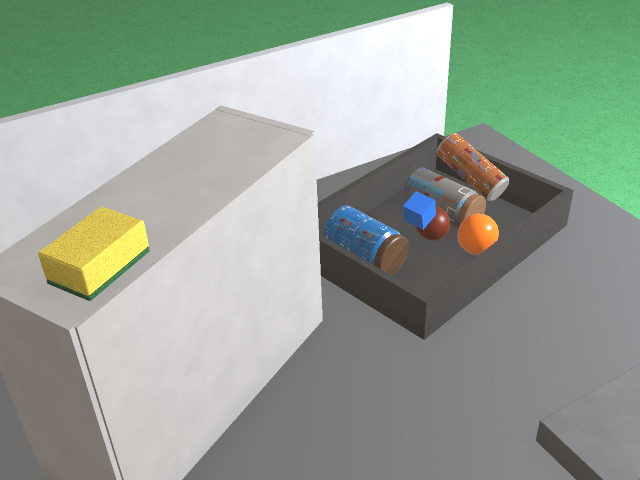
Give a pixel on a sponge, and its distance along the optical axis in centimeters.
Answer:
(94, 253), 74.8 centimeters

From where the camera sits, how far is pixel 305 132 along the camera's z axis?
1006 mm

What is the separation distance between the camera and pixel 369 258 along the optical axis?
4.072 feet

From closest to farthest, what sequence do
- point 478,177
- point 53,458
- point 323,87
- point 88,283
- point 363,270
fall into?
point 88,283, point 53,458, point 363,270, point 478,177, point 323,87

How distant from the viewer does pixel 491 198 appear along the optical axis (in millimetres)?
1343

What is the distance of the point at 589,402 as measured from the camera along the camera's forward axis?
1002mm

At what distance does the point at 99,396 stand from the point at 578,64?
10.749ft

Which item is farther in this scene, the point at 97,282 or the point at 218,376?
the point at 218,376

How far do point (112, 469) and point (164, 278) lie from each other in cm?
22.4

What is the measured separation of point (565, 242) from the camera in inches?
52.69

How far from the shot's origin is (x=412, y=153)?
145.4cm

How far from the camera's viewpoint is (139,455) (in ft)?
2.880

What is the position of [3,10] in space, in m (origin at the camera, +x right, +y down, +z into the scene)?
(-1.807, -1.310, 4.397)

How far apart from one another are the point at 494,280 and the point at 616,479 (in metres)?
0.412

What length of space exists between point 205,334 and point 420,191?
1.942 ft

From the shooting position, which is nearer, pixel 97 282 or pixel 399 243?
pixel 97 282

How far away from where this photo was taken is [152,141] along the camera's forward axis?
146.4cm

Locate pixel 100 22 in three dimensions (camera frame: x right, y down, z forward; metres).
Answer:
(-1.196, -1.185, 4.198)

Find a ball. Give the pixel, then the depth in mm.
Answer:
[436,226], 1312 mm
